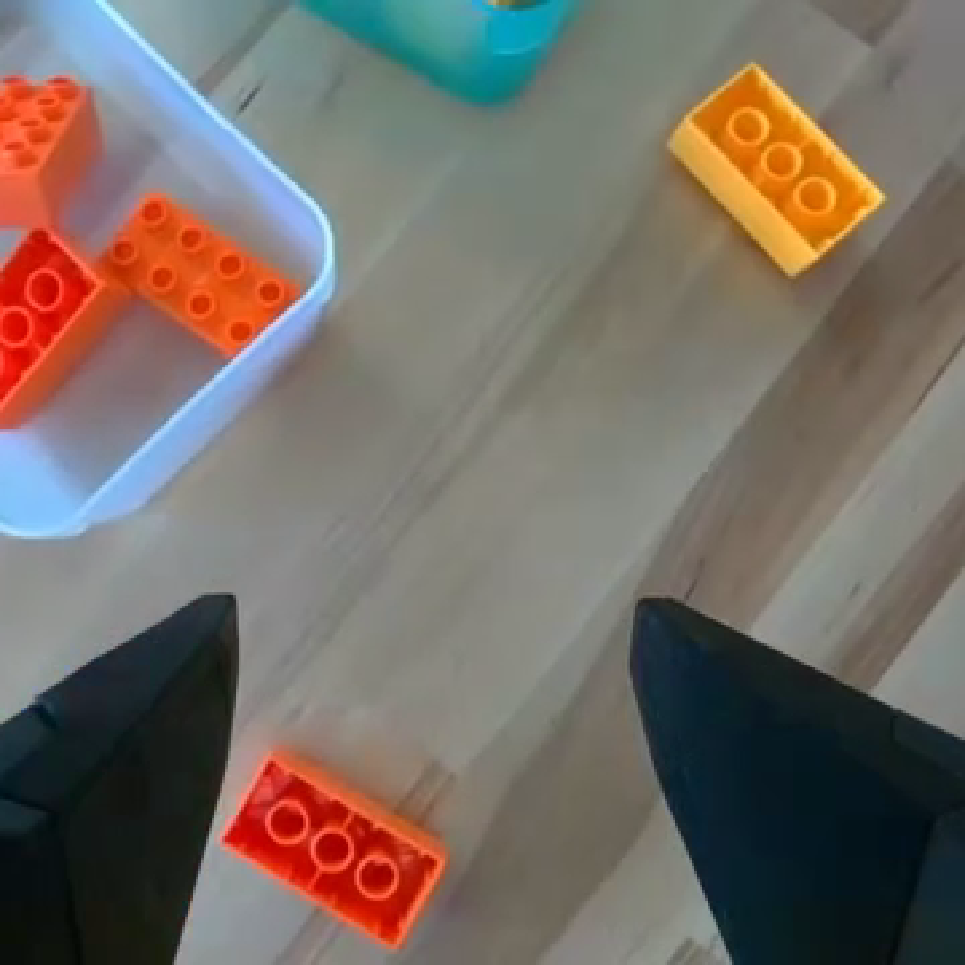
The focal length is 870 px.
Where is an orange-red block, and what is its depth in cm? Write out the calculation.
Pixel: (331, 845)
Endpoints: (246, 793), (427, 902)
Size in the image = √((427 - 246)² + (902 - 793)²) = 211 px
True size ≈ 6.5 cm
Distance from the camera = focal length × true size / size in the image = 870 × 6.5 / 211 = 26.8 cm
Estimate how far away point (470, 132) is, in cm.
31.2
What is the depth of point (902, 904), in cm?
6.2
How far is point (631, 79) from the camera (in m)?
0.312
